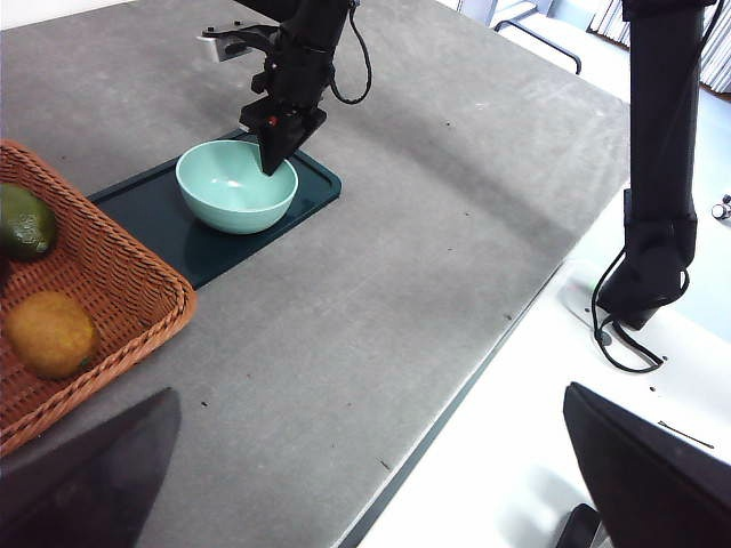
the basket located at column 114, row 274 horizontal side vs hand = left
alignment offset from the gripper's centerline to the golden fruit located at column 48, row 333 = left: 10 inches and down: 4 inches
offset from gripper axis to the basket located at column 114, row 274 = left: 9 inches and down: 4 inches
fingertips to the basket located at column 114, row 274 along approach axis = 13 inches
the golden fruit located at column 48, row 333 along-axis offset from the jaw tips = 10 inches
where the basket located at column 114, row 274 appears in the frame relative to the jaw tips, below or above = above
